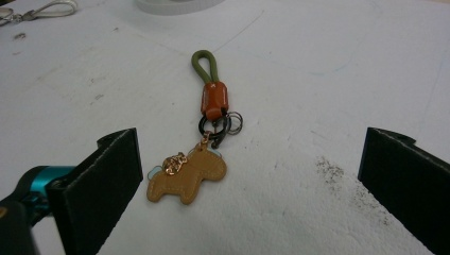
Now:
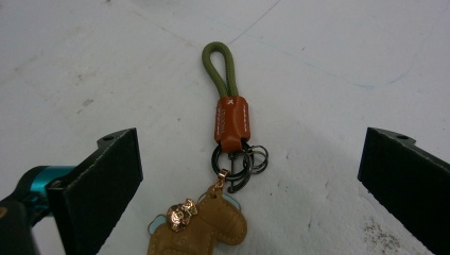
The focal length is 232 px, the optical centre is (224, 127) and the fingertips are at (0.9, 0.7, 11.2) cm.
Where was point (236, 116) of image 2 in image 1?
[217, 95]
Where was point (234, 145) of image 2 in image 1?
[215, 113]
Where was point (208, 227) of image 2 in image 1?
[196, 171]
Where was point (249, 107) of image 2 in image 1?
[228, 90]
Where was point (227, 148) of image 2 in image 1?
[211, 117]
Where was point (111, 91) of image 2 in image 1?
[118, 88]
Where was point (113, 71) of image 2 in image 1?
[119, 75]
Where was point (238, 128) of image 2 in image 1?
[218, 102]
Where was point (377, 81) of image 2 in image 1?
[325, 70]
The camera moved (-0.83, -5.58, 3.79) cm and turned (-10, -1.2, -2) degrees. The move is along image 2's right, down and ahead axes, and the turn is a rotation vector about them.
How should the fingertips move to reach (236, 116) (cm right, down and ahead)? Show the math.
Same point in image 1: (217, 95)
Lens distortion: small
With the camera's turn undone = (217, 95) rotated by (10, 1.2, 2) degrees = (224, 52)
Shift in y = 52 - 116 = -64 px
Pixels from centre = 52 - 127 = -75 px
Depth = (focal length · move down - pixels from centre · move ahead) / shift = (232 · (-5.58) - (-75) · 3.79) / (-64) = (-1294.56 - (-284.25)) / (-64) = -1010.31 / (-64) = 15.8 cm
Right of the camera = (x - centre x) · depth / focal length = (236 - 224) · 15.8 / 232 = 0.8 cm
Down from the camera = (y - centre y) · depth / focal length = (116 - 127) · 15.8 / 232 = -0.7 cm
Offset = (right, down, depth) - fingertips = (0.8, -0.7, 15.8) - (0.9, 0.7, 11.2) = (-0.1, -1.4, 4.6) cm
Between the fingers? no
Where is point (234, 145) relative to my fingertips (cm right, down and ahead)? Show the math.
Same point in image 1: (215, 113)
Lens distortion: small
With the camera's turn undone = (215, 113) rotated by (10, 1.2, 2) degrees = (221, 71)
Shift in y = 71 - 145 = -74 px
Pixels from centre = 71 - 127 = -56 px
Depth = (focal length · move down - pixels from centre · move ahead) / shift = (232 · (-5.58) - (-56) · 3.79) / (-74) = (-1294.56 - (-212.24)) / (-74) = -1082.32 / (-74) = 14.6 cm
Right of the camera = (x - centre x) · depth / focal length = (234 - 224) · 14.6 / 232 = 0.6 cm
Down from the camera = (y - centre y) · depth / focal length = (145 - 127) · 14.6 / 232 = 1.1 cm
Offset = (right, down, depth) - fingertips = (0.6, 1.1, 14.6) - (0.9, 0.7, 11.2) = (-0.3, 0.4, 3.4) cm
Between the fingers? no
